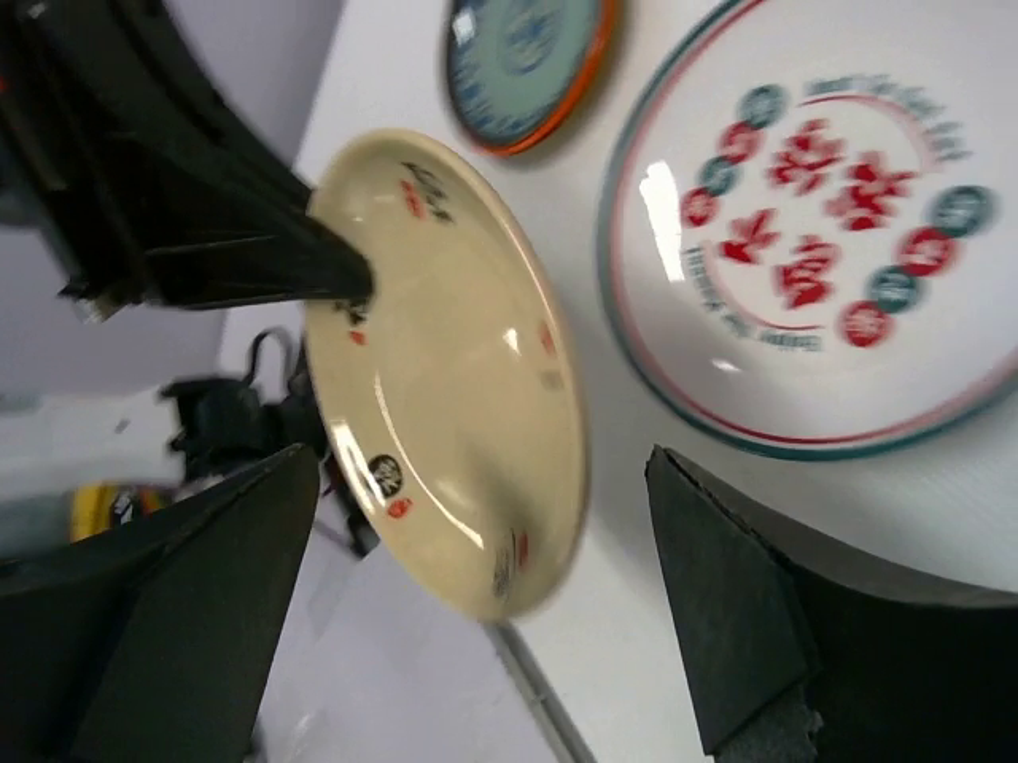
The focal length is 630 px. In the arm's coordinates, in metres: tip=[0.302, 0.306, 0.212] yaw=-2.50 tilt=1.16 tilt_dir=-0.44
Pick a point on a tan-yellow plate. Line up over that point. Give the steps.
Tan-yellow plate: at (447, 388)
Going straight down, the gripper lands at: (552, 457)
Gap right in the picture ≈ -0.053 m
Gap up in the picture ≈ 0.021 m
Picture right, in the arm's axes = (cos(yaw), sin(yaw)) = (cos(-2.50), sin(-2.50)) = (-0.801, -0.598)
Picture up, in the arm's axes = (-sin(yaw), cos(yaw)) = (0.598, -0.801)
Move = gap right × picture right + gap up × picture up = -0.053 × (-0.801, -0.598) + 0.021 × (0.598, -0.801) = (0.055, 0.015) m
Goal = tip + move = (0.302, 0.306) + (0.055, 0.015) = (0.357, 0.321) m
Length of the move = √(0.055² + 0.015²) = 0.057 m
Lined up to begin with (within 0.02 m)? 0.057 ≥ 0.02, so no
